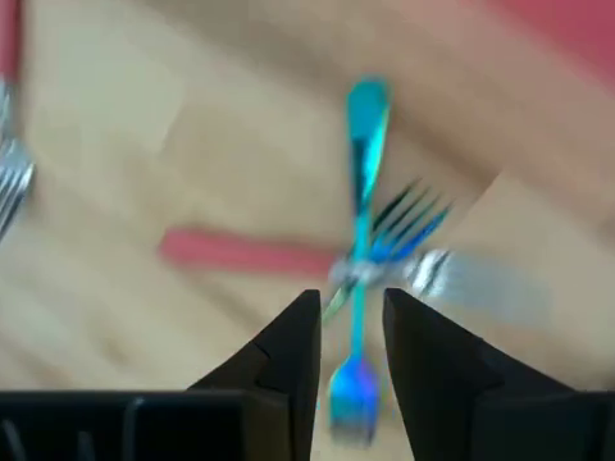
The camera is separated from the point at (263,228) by 0.225 m.
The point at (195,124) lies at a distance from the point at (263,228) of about 0.066 m.
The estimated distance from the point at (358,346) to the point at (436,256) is 0.066 m.
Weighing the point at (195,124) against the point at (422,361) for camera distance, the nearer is the point at (422,361).
